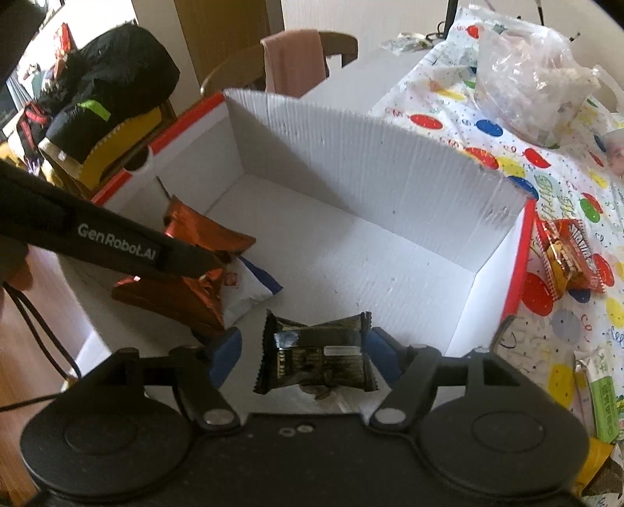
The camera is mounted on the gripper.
front-most of point column 78, row 243, point column 238, row 257 ... point column 78, row 243
viewer distance to point column 276, row 471 (millimeters) ... 42
spatial distance point column 178, row 290 to point column 445, row 260 (millimeters) ... 221
sensor-to-point column 445, row 260 distance (millimeters) ... 242
